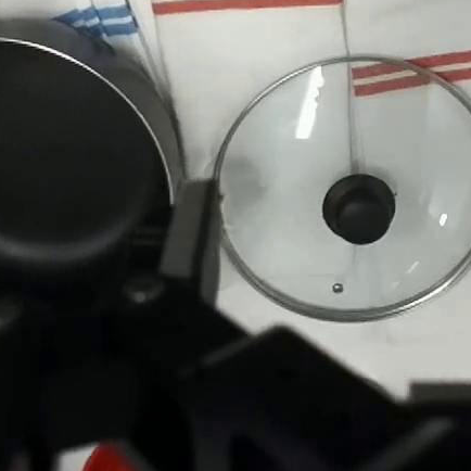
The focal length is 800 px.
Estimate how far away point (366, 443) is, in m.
0.081
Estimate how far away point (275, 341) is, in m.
0.097
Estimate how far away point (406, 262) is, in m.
0.709
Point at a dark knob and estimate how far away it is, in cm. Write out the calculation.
Position in the image: (356, 207)
Edge pixels: (328, 192), (390, 223)
Apparent size = sqrt((390 - 328)^2 + (223 - 192)^2) = 69 px
Physical size: about 5.6 cm
Depth = focal length * physical size / apparent size = 800 * 5.6 / 69 = 64.9 cm
